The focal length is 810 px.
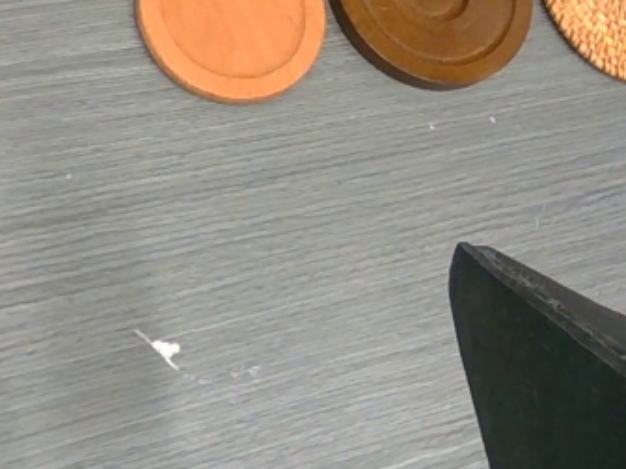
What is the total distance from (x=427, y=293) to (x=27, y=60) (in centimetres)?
20.8

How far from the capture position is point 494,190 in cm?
40.3

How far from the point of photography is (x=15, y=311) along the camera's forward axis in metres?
0.316

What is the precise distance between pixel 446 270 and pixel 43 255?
0.183 meters

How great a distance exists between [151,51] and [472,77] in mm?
157

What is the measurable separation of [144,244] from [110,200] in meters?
0.024

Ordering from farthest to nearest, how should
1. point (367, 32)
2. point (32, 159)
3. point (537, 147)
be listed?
1. point (537, 147)
2. point (367, 32)
3. point (32, 159)

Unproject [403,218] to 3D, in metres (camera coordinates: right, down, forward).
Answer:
(0.041, -0.008, 0.383)

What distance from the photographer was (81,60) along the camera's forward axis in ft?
1.117

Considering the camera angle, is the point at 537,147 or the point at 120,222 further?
the point at 537,147

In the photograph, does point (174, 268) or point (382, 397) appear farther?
point (382, 397)

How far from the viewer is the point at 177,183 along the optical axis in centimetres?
34.7

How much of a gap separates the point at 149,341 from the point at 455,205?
15.9 centimetres

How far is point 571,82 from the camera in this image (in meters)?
0.430

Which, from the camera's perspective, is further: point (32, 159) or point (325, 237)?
point (325, 237)

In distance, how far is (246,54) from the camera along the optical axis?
36.1cm

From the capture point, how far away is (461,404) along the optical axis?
378 millimetres

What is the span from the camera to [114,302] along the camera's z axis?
33.0 cm

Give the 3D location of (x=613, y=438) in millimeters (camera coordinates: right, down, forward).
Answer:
(32, 22, 93)

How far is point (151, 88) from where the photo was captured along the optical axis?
350 millimetres

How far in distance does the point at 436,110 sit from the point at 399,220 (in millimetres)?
60

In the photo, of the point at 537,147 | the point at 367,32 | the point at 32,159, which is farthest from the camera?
the point at 537,147

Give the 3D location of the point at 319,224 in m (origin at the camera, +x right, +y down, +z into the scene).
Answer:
(0.002, -0.005, 0.368)
